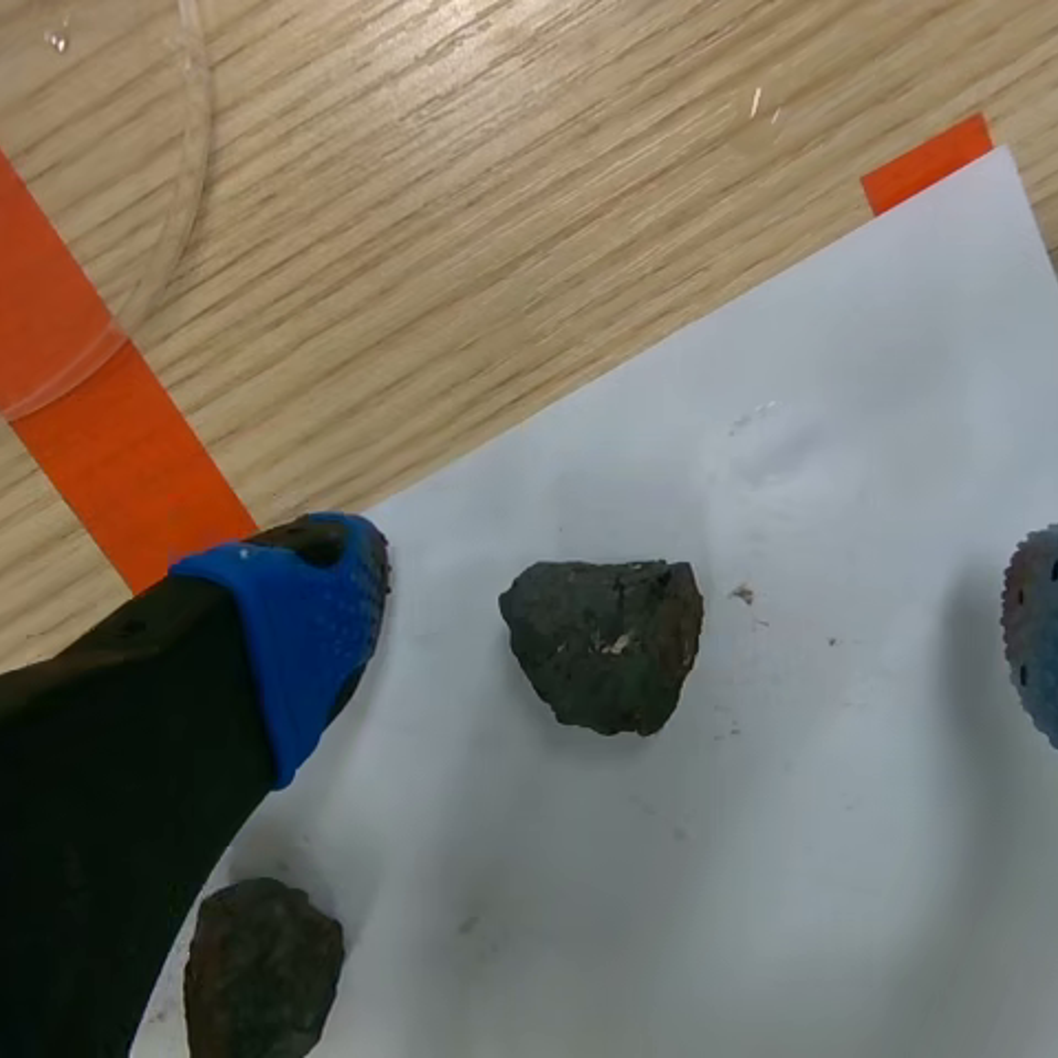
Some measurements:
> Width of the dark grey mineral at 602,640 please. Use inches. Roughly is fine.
1in.
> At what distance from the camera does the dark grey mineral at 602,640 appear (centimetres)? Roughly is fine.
11cm.
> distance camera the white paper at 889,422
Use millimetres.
124mm.
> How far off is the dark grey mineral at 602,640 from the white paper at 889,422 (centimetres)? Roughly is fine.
5cm.
